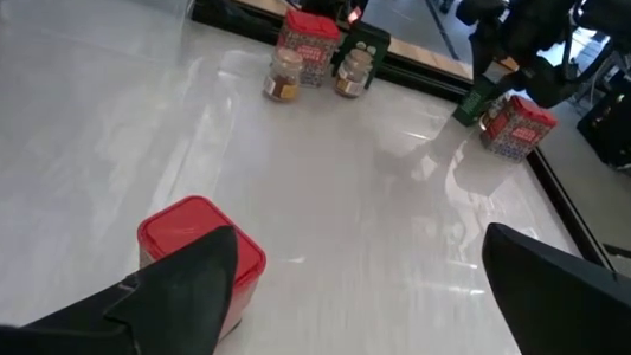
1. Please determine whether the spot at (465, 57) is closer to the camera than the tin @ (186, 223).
nope
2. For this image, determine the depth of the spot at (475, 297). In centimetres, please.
36.2 cm, roughly.
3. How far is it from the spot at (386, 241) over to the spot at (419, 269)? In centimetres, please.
~4.0 cm
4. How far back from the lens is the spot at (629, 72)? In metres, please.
2.705 m from the camera.
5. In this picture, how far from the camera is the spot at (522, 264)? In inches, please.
Maybe 3.4 in.
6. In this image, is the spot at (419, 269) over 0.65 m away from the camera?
nope
